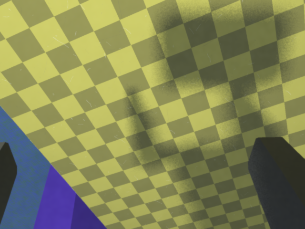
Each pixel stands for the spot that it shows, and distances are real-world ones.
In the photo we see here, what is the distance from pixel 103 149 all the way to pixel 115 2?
8.06 inches

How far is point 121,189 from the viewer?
1.514 feet

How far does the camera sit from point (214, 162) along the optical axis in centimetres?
43.9

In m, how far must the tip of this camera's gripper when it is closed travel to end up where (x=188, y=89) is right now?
0.28

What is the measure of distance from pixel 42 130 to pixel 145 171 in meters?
0.17

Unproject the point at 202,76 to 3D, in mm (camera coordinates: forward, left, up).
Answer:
(347, -59, 45)

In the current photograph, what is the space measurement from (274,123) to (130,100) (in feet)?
0.66

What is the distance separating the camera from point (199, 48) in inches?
12.77

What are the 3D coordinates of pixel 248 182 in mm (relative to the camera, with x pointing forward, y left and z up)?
(474, -154, -110)

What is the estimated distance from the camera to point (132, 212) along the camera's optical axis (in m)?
0.50

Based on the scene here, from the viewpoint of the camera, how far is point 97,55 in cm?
31.8

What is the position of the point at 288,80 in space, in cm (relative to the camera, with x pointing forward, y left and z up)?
(36.2, -16.6, 4.1)

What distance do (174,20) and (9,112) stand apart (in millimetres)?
232

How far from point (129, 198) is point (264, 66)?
0.956ft

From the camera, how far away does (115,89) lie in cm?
34.6

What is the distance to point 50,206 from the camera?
1124 millimetres

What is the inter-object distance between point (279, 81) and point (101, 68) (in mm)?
218

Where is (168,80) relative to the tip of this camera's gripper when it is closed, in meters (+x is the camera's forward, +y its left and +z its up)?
(0.259, -0.025, 0.053)

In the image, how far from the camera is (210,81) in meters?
0.35

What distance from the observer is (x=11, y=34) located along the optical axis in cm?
29.4
